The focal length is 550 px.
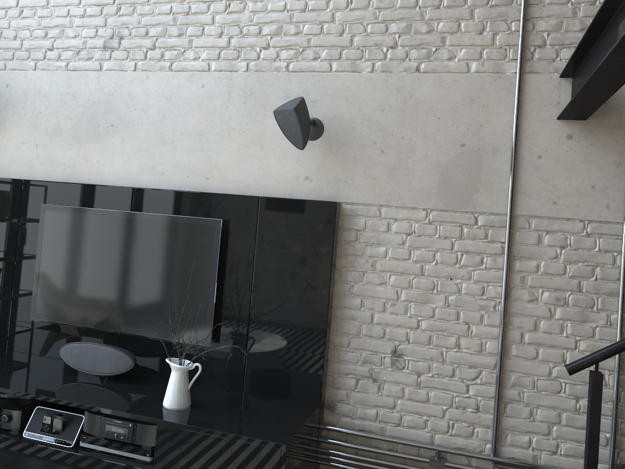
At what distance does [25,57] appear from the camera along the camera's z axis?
3.91 m

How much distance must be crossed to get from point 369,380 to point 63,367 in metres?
1.93

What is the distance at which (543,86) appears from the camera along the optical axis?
296 centimetres

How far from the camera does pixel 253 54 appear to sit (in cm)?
343

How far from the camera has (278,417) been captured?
2.99 meters

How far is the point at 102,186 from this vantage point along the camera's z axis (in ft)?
11.9

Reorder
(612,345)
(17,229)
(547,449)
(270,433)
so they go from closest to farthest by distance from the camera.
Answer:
(612,345) → (270,433) → (547,449) → (17,229)

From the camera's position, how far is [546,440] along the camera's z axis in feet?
9.82

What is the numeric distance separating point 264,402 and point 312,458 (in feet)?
1.32

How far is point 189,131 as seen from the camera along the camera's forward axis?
3548 mm

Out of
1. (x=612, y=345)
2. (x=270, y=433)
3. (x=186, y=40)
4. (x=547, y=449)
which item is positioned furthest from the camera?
(x=186, y=40)

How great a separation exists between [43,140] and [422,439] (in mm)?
3170

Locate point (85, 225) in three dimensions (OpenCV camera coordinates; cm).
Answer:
(-147, -6, 358)

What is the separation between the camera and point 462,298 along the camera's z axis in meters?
3.10

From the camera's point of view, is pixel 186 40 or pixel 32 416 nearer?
pixel 32 416

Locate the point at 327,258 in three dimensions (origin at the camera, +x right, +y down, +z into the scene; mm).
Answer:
(87, 136, 3211)

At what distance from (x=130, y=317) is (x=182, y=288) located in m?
0.41

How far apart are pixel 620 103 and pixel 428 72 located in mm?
1025

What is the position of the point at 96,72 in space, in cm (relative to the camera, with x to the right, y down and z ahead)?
(-149, -112, 374)

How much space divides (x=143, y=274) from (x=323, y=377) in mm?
1279

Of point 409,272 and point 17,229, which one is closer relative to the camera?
point 409,272

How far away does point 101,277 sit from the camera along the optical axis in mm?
3550

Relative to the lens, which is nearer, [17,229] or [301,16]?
[301,16]
